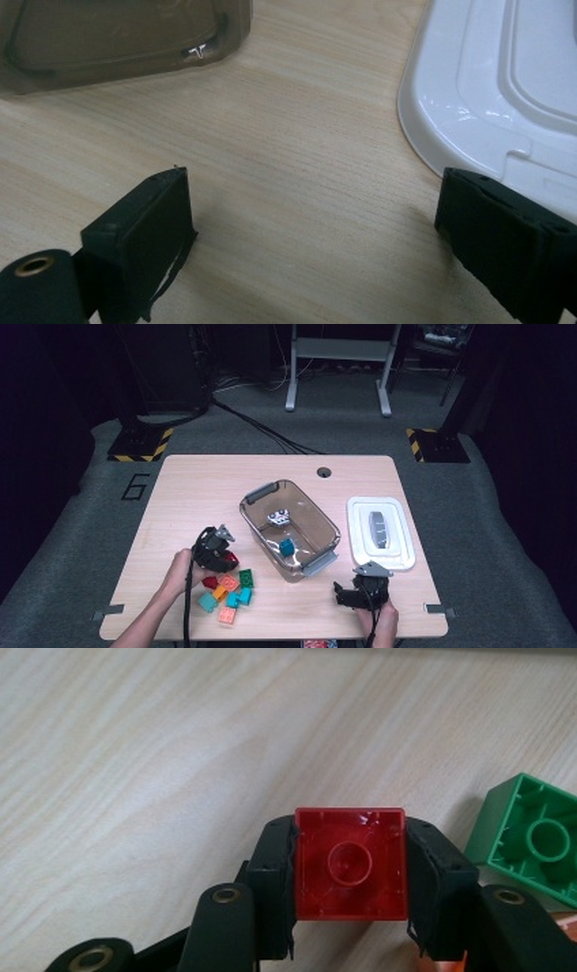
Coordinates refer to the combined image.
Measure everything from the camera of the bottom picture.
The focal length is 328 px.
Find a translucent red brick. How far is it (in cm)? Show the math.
Position in the image: (349, 887)
Endpoints: (350, 808), (350, 919)
Apparent size = 919 − 808 = 111 px
Real size ≈ 3.0 cm
Depth = focal length × real size ÷ apparent size = 328 × 3.0 ÷ 111 = 8.9 cm
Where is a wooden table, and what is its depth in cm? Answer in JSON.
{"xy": [151, 760], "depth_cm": 12.6}
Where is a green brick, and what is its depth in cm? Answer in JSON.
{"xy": [562, 851], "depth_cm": 9.9}
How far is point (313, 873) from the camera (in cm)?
8.8
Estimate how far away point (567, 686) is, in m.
0.13
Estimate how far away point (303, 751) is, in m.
0.13
